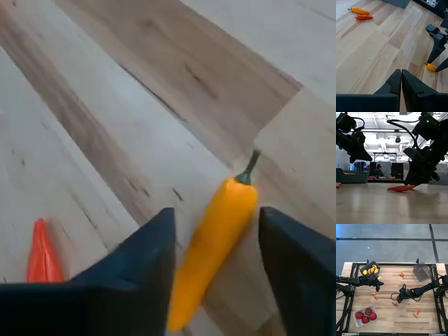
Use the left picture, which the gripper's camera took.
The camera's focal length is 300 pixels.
In the left-right direction, how far is the yellow-orange pepper at pixel (213, 238) from the fingers?
About 0.5cm to the left, I think.
